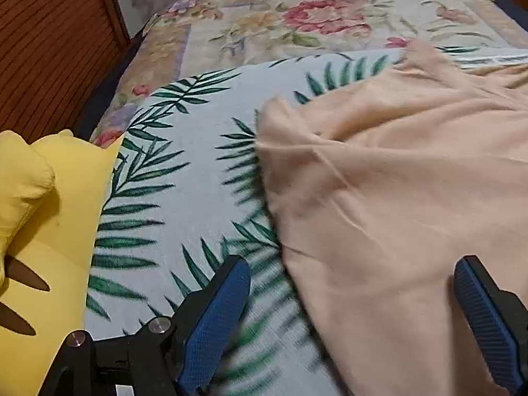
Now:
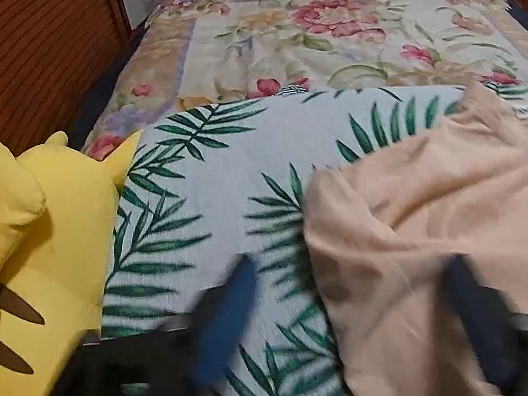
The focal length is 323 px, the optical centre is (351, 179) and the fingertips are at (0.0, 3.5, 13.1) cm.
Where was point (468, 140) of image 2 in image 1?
[406, 82]
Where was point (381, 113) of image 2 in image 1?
[334, 69]
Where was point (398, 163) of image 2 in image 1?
[341, 101]
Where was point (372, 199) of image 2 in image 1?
[315, 125]
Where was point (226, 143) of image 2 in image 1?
[207, 99]
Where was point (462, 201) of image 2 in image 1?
[394, 124]
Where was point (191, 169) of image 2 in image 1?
[177, 120]
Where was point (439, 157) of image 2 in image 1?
[376, 93]
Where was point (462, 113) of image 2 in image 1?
[402, 63]
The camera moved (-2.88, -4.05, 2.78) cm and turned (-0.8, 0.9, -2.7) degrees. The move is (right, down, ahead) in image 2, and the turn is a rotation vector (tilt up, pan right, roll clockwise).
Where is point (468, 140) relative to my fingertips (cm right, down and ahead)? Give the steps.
Same point in image 1: (406, 82)
Lens distortion: small
Without the rotation = (406, 82) rotated by (0.8, -0.9, 2.7) degrees = (406, 80)
Disparity in x = 406 - 468 = -62 px
Pixels from centre = 406 - 351 = 55 px
Depth = (focal length · move right - pixels from centre · move ahead) / disparity = (323 · (-2.88) - 55 · 2.78) / (-62) = (-930.24 - 152.9) / (-62) = -1083.14 / (-62) = 17.5 cm
Right of the camera ≈ 6.6 cm
Down from the camera ≈ -2.2 cm
From the fingertips = (right, down, depth) - fingertips = (6.6, -2.2, 17.5) - (0.0, 3.5, 13.1) = (6.6, -5.7, 4.4) cm
Between the fingers? no
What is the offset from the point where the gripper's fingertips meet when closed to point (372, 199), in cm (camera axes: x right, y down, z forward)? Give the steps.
Same point in image 1: (315, 125)
Lens distortion: small
Without the rotation = (315, 125) rotated by (0.8, -0.9, 2.7) degrees = (312, 118)
Disparity in y = 118 - 199 = -81 px
Pixels from centre = 118 - 179 = -61 px
Depth = (focal length · move down - pixels from centre · move ahead) / disparity = (323 · (-4.05) - (-61) · 2.78) / (-81) = (-1308.15 - (-169.58)) / (-81) = -1138.57 / (-81) = 14.1 cm
Right of the camera = (x - centre x) · depth / focal length = (372 - 351) · 14.1 / 323 = 0.9 cm
Down from the camera = (y - centre y) · depth / focal length = (199 - 179) · 14.1 / 323 = 0.9 cm
From the fingertips = (right, down, depth) - fingertips = (0.9, 0.9, 14.1) - (0.0, 3.5, 13.1) = (0.9, -2.6, 1.0) cm
Between the fingers? no
